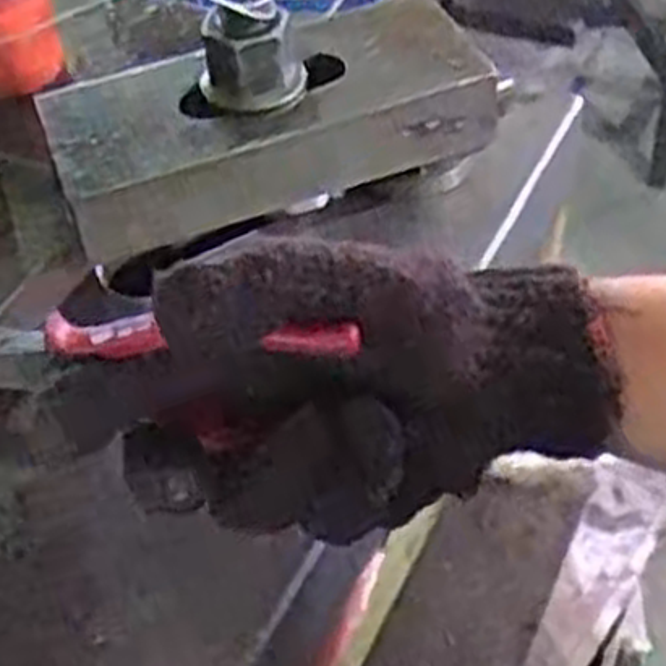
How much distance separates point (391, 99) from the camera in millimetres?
530

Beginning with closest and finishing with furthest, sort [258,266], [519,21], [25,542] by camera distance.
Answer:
[258,266] < [25,542] < [519,21]

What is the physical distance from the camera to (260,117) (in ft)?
1.711

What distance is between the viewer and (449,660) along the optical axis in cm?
58.1

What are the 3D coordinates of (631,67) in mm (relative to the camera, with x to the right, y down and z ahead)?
(578, -515, 2295)

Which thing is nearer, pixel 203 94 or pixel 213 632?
pixel 213 632

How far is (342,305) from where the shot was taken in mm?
362

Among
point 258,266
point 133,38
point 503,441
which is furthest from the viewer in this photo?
point 133,38

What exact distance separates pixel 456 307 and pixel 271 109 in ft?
0.597

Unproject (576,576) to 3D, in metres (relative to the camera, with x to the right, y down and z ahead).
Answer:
(0.121, 0.121, 0.613)

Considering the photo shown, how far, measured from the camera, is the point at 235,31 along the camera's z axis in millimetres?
503

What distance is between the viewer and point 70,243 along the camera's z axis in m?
0.553

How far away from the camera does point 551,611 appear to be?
593 mm

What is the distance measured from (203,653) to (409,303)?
0.151 metres

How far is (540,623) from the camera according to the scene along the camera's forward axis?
59.2 centimetres

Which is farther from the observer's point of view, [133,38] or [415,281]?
[133,38]

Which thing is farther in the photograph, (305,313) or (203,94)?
(203,94)

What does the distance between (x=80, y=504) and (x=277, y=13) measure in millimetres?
224

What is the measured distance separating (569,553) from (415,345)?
0.934ft

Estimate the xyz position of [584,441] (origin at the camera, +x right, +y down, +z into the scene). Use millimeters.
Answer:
(85, 36, 412)

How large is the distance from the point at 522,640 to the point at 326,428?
0.257 m

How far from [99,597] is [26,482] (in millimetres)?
64

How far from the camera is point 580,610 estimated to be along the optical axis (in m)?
0.595
